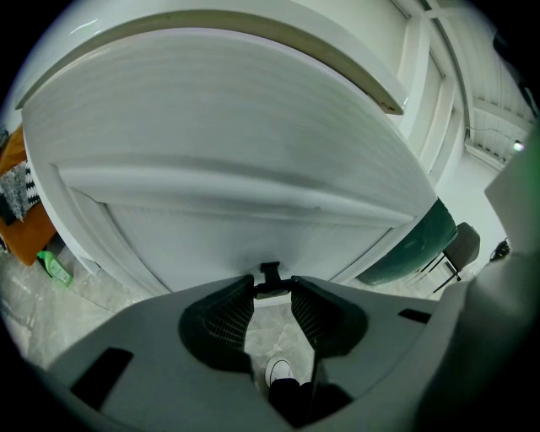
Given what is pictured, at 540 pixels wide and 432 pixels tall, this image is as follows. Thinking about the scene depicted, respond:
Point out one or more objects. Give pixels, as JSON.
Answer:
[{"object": "small dark fitting", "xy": [271, 272]}]

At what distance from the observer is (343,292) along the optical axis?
62 millimetres

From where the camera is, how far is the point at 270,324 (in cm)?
40.4

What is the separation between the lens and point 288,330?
1.287 feet

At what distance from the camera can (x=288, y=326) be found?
1.317 feet

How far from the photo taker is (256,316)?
0.42 m
